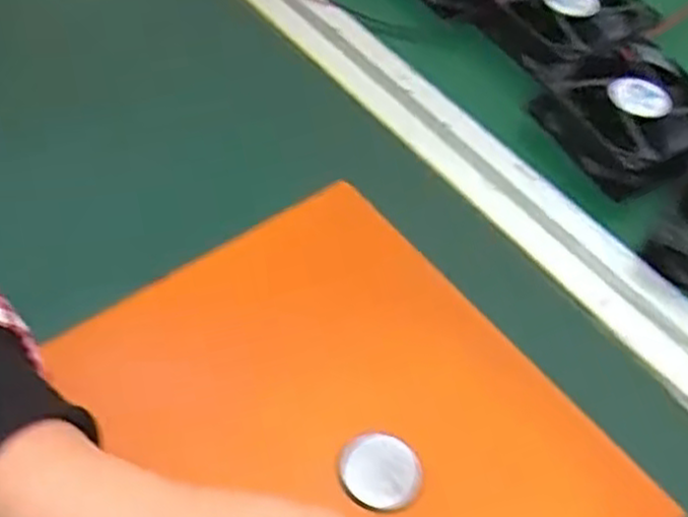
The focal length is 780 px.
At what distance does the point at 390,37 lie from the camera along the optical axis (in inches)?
19.62

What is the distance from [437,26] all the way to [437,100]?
2.89 inches

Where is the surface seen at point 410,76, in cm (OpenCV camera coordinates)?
(3.7, -10.1, 44.2)

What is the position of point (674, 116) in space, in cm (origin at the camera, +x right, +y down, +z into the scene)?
(17.3, -7.4, 41.4)

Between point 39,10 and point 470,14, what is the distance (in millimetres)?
463

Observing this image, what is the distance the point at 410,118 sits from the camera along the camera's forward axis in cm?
43.5

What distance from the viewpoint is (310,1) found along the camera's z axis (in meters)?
0.487

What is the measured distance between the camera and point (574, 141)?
0.425 meters

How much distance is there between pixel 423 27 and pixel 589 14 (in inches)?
3.90

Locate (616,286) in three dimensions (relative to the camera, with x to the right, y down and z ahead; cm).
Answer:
(12.9, 1.4, 37.2)

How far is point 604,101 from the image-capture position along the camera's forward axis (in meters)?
0.423

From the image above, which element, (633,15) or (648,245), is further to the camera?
(633,15)

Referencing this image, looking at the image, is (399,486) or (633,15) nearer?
(399,486)

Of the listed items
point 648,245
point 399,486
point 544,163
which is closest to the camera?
point 399,486

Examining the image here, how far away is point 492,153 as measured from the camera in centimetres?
42.3

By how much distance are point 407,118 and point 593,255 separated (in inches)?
4.96

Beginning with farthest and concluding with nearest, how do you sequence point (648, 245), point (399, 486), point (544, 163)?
point (544, 163) > point (648, 245) > point (399, 486)

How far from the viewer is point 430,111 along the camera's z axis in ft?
1.429

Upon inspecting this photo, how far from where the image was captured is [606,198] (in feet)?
1.350

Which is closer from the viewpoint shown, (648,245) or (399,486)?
(399,486)

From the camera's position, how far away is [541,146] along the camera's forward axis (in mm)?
457

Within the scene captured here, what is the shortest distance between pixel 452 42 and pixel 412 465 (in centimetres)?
30.1

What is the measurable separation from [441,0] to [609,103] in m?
0.129
